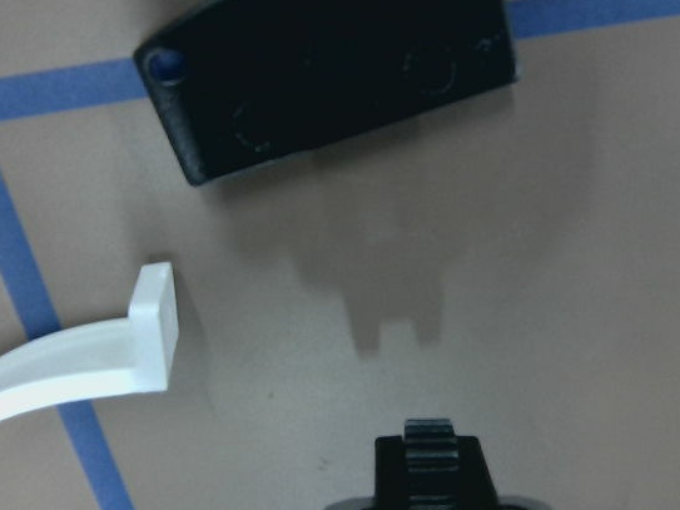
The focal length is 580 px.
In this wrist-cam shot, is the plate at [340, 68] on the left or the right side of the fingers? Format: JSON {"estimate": "left"}
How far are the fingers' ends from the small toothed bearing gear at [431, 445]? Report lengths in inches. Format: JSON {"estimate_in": 0.7}
